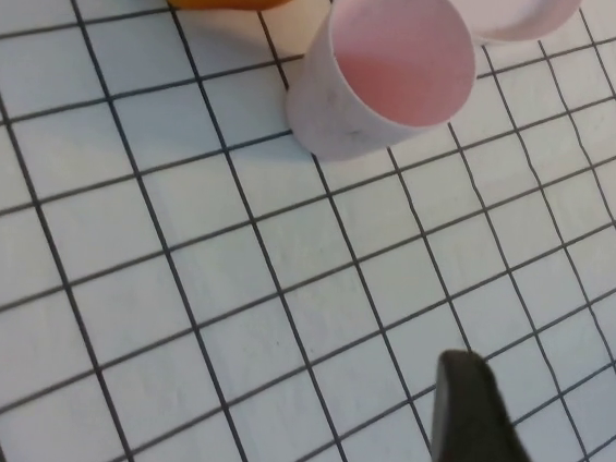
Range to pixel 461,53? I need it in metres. About 0.32 m.
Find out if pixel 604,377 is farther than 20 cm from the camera Yes.
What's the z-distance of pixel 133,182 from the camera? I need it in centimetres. About 33 cm.
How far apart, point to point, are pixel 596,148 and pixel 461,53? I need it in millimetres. About 188 mm.
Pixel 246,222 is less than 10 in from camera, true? No.
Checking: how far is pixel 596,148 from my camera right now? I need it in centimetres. About 46 cm.
